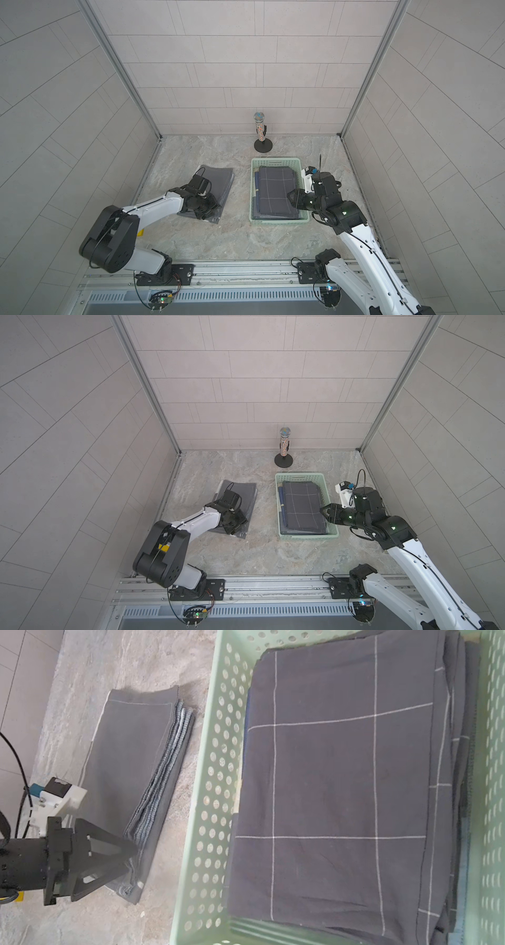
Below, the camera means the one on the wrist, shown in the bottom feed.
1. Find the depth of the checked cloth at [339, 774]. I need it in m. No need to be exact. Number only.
0.26
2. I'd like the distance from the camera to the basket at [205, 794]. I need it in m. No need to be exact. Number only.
0.30
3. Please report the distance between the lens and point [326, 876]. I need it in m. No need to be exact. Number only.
0.25
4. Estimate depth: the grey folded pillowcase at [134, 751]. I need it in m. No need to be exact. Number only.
0.51
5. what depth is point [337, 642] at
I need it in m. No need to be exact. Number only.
0.29
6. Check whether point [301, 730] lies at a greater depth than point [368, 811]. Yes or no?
Yes
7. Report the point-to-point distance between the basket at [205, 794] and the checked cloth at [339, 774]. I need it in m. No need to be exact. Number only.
0.13
